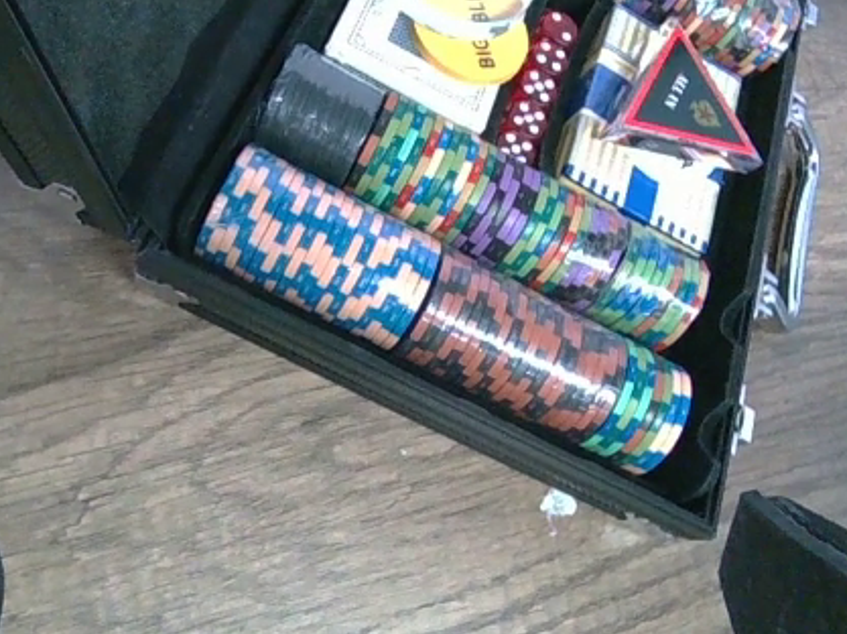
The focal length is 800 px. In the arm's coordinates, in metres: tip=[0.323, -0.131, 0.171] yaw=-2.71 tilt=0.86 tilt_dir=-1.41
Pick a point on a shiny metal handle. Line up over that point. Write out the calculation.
Shiny metal handle: pixel (799, 189)
Going straight down, the gripper lands at: (203, 570)
Error right in the picture ≈ 0.254 m
Error up in the picture ≈ 0.158 m
Picture right, in the arm's axes = (cos(yaw), sin(yaw)) = (cos(-2.71), sin(-2.71)) = (-0.908, -0.418)
Picture up, in the arm's axes = (-sin(yaw), cos(yaw)) = (0.418, -0.908)
Move = error right * picture right + error up * picture up = 0.254 * (-0.908, -0.418) + 0.158 * (0.418, -0.908) = (-0.165, -0.250) m
New position = tip + move = (0.323, -0.131) + (-0.165, -0.250) = (0.158, -0.381) m
Length of the move = sqrt((-0.165)^2 + (-0.250)^2) = 0.300 m
Already lined up (within 0.02 m)? 0.300 >= 0.02, so no
